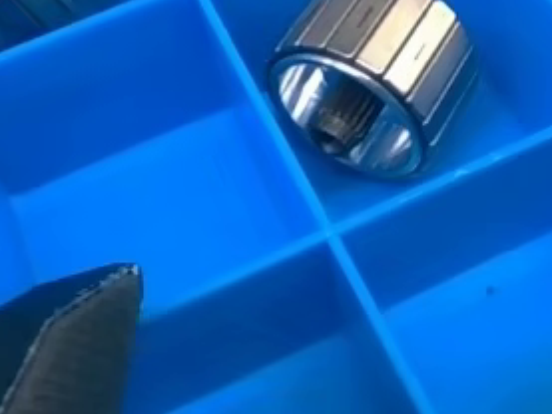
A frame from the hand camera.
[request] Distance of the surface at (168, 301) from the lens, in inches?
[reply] 4.4 in or so.
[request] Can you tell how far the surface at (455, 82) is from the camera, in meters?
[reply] I'd estimate 0.138 m.
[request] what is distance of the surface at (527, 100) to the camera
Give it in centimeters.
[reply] 14.7 cm.
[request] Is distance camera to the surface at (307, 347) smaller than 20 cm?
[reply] yes
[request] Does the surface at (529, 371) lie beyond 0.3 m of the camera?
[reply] no
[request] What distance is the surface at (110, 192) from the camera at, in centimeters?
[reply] Somewhere near 16.0 cm.
